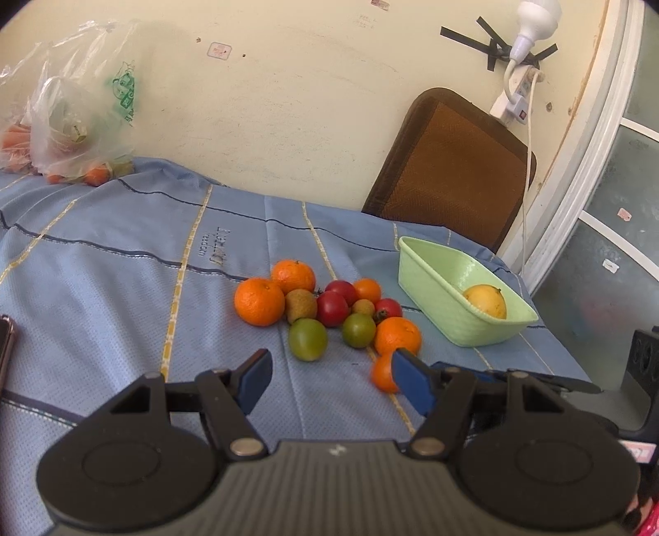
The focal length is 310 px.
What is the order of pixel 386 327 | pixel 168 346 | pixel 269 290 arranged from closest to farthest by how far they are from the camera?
pixel 168 346 → pixel 269 290 → pixel 386 327

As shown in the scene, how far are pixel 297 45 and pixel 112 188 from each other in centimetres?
34.2

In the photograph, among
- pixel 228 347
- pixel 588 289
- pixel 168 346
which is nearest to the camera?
pixel 168 346

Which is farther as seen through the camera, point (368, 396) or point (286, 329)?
point (286, 329)

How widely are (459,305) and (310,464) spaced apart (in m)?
0.276

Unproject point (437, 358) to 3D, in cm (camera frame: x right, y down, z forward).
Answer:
(9.8, 7.3, 28.2)

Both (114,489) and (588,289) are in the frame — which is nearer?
(114,489)

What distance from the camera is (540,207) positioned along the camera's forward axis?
25.54 inches

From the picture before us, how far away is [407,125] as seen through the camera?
0.466 m

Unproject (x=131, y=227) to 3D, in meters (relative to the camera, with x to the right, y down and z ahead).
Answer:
(-0.214, -0.058, 0.263)

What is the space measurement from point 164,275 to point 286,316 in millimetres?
110

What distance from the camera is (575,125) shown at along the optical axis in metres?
0.532

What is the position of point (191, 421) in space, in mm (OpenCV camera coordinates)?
(-77, 73, 137)

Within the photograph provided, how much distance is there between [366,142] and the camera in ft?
1.620

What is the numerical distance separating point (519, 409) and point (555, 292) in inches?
28.74

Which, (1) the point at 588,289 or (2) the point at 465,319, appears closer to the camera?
(2) the point at 465,319

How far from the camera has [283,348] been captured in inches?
8.76

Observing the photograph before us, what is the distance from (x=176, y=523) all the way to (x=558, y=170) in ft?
2.890

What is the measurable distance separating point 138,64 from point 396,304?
508 millimetres

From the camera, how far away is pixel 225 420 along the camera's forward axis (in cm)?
6.8

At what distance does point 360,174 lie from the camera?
528 millimetres

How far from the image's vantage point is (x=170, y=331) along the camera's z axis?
0.187 m

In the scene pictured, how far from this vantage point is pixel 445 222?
61.4 cm
